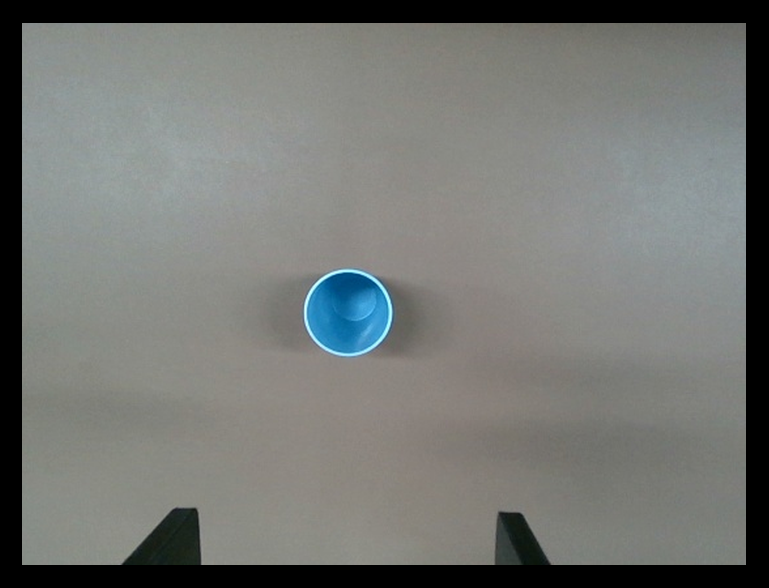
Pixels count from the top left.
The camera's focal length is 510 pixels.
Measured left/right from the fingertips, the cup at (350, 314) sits 0.024 m left.
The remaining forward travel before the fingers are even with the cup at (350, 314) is 0.396 m.
